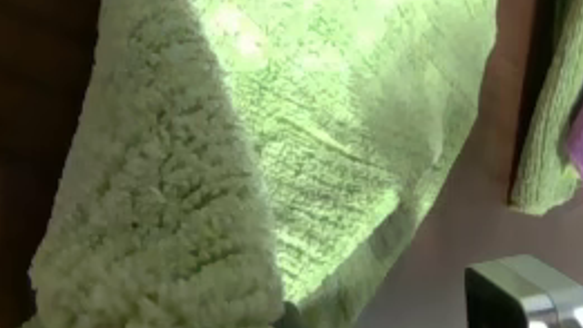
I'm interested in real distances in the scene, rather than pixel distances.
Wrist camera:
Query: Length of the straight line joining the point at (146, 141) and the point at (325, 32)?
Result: 15 cm
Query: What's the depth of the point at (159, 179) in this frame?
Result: 10 cm
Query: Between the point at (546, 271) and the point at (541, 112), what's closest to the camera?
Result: the point at (546, 271)
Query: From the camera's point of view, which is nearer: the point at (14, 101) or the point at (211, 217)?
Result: the point at (211, 217)
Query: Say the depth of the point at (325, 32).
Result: 25 cm
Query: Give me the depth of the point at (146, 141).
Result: 10 cm
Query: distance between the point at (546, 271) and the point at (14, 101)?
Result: 17 cm
